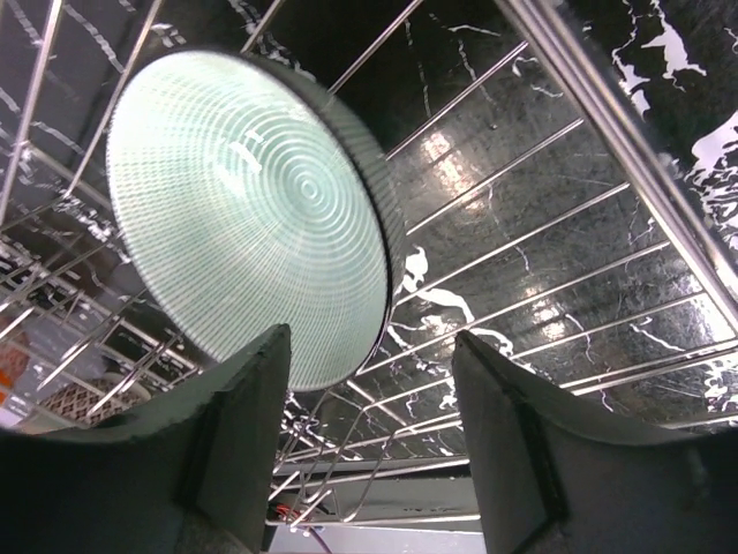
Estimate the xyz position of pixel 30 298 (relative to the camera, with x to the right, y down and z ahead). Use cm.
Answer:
(-29.1, 1.4, 37.9)

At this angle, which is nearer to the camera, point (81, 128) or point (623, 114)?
point (623, 114)

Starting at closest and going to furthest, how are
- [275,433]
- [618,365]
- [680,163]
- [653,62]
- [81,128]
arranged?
[275,433] < [653,62] < [680,163] < [81,128] < [618,365]

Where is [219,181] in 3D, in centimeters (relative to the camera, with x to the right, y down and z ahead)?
(-5.9, -3.9, 17.3)

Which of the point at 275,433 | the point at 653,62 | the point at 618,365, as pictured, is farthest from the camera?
the point at 618,365

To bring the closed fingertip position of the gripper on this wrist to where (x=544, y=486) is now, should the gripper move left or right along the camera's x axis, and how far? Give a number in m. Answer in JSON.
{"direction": "right", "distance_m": 0.028}

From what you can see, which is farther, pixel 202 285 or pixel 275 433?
pixel 202 285

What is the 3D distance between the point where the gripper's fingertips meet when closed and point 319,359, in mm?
22

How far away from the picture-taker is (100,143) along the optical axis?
0.772ft

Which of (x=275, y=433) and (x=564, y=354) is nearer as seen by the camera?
(x=275, y=433)

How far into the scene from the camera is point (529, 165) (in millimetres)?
184

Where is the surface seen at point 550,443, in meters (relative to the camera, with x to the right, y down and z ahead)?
(0.026, 0.024, 0.067)

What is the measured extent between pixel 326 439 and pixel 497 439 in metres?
0.355

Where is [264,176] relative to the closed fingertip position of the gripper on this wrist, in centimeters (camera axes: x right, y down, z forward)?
(-4.1, -6.0, 2.6)

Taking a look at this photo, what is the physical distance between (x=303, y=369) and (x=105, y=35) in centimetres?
16.6

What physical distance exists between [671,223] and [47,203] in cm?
34.5

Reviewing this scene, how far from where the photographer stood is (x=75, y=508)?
0.159ft

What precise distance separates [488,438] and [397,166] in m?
0.132

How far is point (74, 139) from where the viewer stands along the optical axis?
0.780 feet

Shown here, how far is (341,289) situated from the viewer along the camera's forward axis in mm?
170

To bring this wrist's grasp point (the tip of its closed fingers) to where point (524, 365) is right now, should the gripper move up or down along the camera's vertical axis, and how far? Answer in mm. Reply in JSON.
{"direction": "down", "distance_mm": 31}

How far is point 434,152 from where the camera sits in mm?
191

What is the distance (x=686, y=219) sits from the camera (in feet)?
0.598

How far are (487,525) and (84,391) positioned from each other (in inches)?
16.51

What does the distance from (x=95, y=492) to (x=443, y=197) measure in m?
0.178

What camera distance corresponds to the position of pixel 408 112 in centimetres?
18.1

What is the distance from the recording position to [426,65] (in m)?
0.166
